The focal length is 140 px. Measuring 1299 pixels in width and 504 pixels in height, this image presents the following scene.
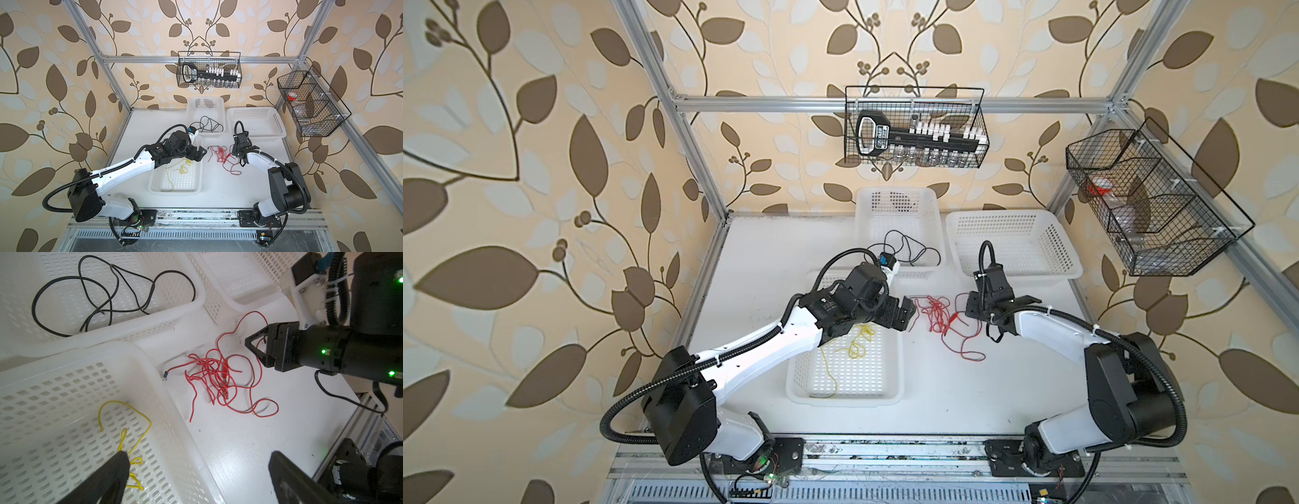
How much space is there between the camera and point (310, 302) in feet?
0.647

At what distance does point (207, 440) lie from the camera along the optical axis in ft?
0.910

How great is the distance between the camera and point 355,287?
13.3cm

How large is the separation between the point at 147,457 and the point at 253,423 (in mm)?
221

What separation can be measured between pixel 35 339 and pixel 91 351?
168mm

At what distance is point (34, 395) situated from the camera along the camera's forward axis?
15.3 cm

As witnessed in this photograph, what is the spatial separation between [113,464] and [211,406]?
0.232 m

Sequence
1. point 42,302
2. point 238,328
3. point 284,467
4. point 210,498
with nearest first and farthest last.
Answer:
point 284,467, point 210,498, point 42,302, point 238,328

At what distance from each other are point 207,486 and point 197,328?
0.960ft

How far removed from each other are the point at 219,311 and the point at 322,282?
179 millimetres

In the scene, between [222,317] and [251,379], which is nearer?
[222,317]

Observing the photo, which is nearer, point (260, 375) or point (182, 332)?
point (182, 332)

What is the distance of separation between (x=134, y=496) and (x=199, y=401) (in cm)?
17.6

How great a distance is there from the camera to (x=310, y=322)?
20.3 cm

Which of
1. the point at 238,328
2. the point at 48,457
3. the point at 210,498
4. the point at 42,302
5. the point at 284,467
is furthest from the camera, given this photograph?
the point at 238,328

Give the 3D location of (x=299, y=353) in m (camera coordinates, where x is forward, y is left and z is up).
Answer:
(0.212, -0.144, 0.034)

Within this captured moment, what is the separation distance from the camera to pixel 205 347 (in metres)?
0.339

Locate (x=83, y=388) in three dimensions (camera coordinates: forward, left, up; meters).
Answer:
(0.188, 0.156, -0.013)

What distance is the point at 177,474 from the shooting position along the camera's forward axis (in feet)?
0.719

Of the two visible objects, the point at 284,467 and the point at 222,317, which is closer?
the point at 284,467

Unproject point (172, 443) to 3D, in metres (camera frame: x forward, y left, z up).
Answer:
(0.193, 0.039, -0.082)

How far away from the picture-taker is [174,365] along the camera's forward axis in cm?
30.2

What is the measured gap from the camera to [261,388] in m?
0.353
